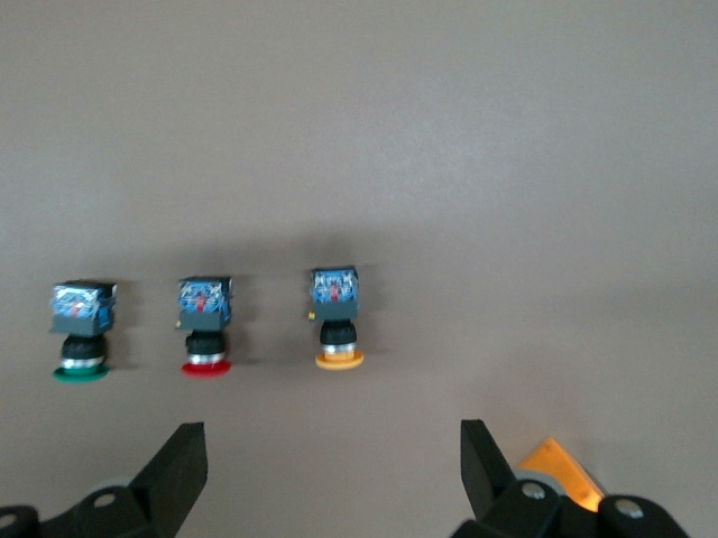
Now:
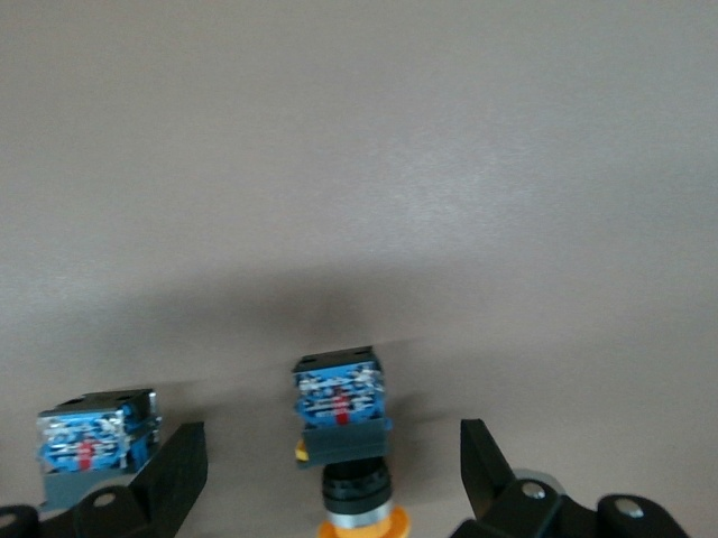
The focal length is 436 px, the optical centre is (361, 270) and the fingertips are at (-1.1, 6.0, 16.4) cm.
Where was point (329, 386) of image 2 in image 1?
[329, 280]
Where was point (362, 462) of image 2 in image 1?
[342, 320]
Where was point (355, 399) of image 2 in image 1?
[342, 288]
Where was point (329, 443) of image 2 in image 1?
[326, 310]
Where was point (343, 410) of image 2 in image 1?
[335, 293]
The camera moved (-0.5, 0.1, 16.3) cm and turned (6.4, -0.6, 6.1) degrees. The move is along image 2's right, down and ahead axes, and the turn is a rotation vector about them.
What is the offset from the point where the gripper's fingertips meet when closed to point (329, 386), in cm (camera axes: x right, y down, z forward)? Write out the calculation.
In image 1: (329, 280)
Lens distortion: small
Corrected for the turn = (329, 280) rotated by (-6.4, 0.6, -6.1) degrees = (337, 332)
Disparity in y = 332 − 386 = -54 px
Pixels from centre = 332 − 270 = 62 px
Depth = (focal length × move down − pixels from centre × move ahead) ÷ disparity = (436 × 0.1 − 62 × 16.3) ÷ (-54) = (43.6 − 1010.6) ÷ (-54) = -967 ÷ (-54) = 17.9 cm
Right of the camera = (x − centre x) × depth ÷ focal length = (329 − 361) × 17.9 ÷ 436 = -1.3 cm
Down from the camera = (y − centre y) × depth ÷ focal length = (386 − 270) × 17.9 ÷ 436 = 4.8 cm
From the fingertips = (right, down, depth) − fingertips = (-1.3, 4.8, 17.9) − (-1.1, 6.0, 16.4) = (-0.2, -1.2, 1.5) cm
Is that point where the fingertips would close? no
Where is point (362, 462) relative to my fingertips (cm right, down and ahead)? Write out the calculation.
In image 1: (342, 320)
Lens distortion: small
Corrected for the turn = (342, 320) rotated by (-6.4, 0.6, -6.1) degrees = (354, 372)
Disparity in y = 372 − 462 = -90 px
Pixels from centre = 372 − 270 = 102 px
Depth = (focal length × move down − pixels from centre × move ahead) ÷ disparity = (436 × 0.1 − 102 × 16.3) ÷ (-90) = (43.6 − 1662.6) ÷ (-90) = -1619 ÷ (-90) = 18.0 cm
Right of the camera = (x − centre x) × depth ÷ focal length = (362 − 361) × 18.0 ÷ 436 = 0.0 cm
Down from the camera = (y − centre y) × depth ÷ focal length = (462 − 270) × 18.0 ÷ 436 = 7.9 cm
From the fingertips = (right, down, depth) − fingertips = (0.0, 7.9, 18.0) − (-1.1, 6.0, 16.4) = (1.1, 1.9, 1.6) cm
Is that point where the fingertips would close? no
